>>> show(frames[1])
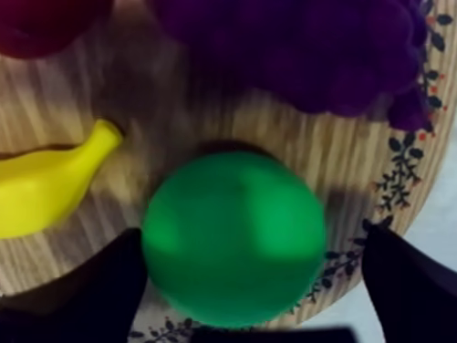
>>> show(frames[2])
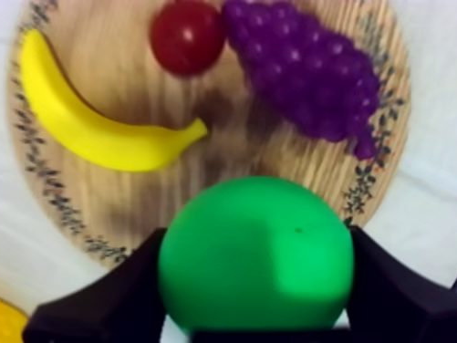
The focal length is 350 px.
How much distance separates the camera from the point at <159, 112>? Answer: It's roughly 26.8 centimetres from the lens.
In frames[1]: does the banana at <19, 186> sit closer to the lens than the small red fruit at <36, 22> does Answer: No.
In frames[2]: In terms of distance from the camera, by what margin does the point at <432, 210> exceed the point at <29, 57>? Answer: Depth difference is 5.7 centimetres.
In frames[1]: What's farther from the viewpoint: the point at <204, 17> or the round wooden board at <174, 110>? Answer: The farther one is the round wooden board at <174, 110>.
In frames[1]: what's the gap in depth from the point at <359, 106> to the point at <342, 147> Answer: Roughly 5.2 centimetres.
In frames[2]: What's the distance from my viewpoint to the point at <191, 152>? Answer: It's 27.8 centimetres away.
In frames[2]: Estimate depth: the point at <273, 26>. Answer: About 20.7 centimetres from the camera.
